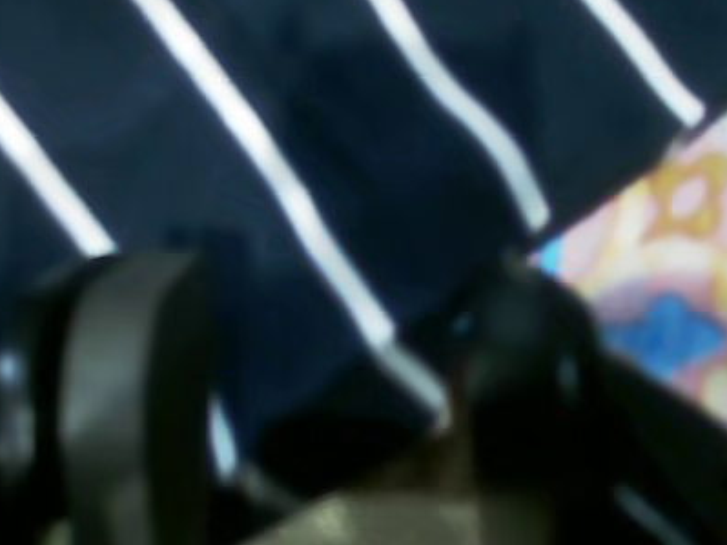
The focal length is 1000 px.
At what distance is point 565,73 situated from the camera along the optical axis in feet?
0.487

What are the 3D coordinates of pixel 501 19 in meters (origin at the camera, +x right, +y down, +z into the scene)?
(0.019, -0.035, 0.148)

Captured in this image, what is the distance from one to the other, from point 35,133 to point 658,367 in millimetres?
103

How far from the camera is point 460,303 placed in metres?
0.142

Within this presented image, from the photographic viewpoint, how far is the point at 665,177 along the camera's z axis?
164 mm

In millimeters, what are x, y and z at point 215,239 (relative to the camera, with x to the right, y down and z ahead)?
(-21, -4, 142)

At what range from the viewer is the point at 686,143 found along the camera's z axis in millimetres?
158

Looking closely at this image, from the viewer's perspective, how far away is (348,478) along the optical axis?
0.149 meters

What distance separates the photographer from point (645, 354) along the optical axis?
16.4cm

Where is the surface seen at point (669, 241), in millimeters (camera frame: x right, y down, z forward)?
(49, -4, 163)

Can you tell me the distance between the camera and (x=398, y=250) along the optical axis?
0.459 feet

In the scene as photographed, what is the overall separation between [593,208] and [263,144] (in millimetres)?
50

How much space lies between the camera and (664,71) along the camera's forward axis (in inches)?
5.90

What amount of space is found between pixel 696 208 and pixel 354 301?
0.061m

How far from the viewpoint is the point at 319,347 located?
14.0 cm

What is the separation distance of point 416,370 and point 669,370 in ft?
0.160
